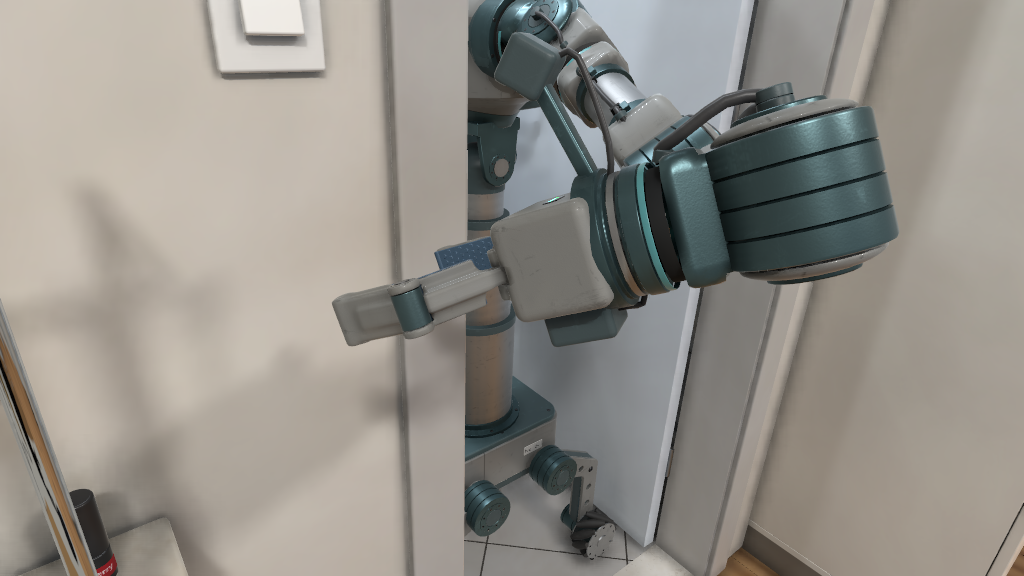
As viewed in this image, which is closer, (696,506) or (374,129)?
(374,129)

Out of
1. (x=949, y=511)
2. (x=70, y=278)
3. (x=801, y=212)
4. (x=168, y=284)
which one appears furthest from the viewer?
(x=949, y=511)

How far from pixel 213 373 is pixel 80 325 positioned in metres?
0.100

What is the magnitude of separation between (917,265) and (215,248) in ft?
3.602

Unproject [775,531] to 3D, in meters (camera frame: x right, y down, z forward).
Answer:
(0.618, 0.571, 1.391)

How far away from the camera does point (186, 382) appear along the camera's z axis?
46.5 cm

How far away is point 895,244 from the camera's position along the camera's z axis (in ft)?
3.447

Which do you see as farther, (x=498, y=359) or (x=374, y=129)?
(x=498, y=359)

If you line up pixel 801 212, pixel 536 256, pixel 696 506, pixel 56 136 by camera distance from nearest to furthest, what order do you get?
pixel 801 212, pixel 536 256, pixel 56 136, pixel 696 506

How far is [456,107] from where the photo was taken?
1.691 feet

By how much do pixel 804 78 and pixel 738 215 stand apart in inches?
33.54

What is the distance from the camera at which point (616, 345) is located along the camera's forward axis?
4.520 feet

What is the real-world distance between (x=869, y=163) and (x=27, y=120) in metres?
0.446

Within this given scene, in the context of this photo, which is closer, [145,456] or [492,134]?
[145,456]

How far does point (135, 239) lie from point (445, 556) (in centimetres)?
51.3

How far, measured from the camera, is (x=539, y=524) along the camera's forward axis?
60.14 inches

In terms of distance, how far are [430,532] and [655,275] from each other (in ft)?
1.772

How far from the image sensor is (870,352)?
112.7cm

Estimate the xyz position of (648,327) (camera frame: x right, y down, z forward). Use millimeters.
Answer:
(296, 86, 1284)

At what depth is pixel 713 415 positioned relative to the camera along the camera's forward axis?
124.7 centimetres

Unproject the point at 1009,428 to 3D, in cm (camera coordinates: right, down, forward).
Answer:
(82.3, 23.3, 98.1)

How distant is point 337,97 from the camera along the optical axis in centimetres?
46.2

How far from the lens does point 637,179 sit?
266 mm
